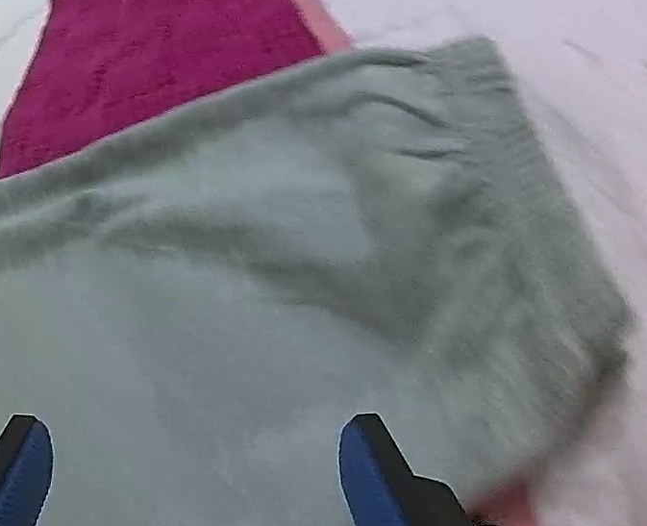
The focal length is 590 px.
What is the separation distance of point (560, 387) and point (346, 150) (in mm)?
95

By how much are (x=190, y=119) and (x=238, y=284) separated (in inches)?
2.78

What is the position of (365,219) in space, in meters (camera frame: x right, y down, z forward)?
(0.013, -0.013, 0.173)

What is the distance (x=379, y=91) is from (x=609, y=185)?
0.080 metres

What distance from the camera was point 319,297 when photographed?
17.5 cm

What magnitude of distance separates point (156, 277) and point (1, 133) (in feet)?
0.547

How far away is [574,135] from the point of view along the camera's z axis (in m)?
0.185

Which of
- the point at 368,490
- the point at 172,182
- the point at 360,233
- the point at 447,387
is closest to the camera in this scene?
the point at 368,490

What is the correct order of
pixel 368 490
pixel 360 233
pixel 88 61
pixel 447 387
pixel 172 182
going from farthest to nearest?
pixel 88 61 → pixel 172 182 → pixel 360 233 → pixel 447 387 → pixel 368 490

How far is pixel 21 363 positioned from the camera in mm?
188

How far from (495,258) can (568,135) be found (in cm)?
6.4

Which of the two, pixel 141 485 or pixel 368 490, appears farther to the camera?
pixel 141 485

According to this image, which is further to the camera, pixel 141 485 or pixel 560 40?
pixel 560 40

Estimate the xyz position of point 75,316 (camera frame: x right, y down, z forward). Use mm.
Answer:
(-86, 19, 194)

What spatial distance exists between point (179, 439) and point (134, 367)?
1.21 inches

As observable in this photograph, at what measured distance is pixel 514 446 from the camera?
0.135m

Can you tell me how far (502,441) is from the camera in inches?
5.37

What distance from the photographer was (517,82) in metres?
0.206

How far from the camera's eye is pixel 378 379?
0.525 ft

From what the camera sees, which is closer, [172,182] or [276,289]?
[276,289]

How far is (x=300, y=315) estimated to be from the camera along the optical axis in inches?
6.88

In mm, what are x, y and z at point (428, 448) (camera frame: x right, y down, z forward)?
(28, 46, 143)

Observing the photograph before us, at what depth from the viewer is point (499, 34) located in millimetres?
224
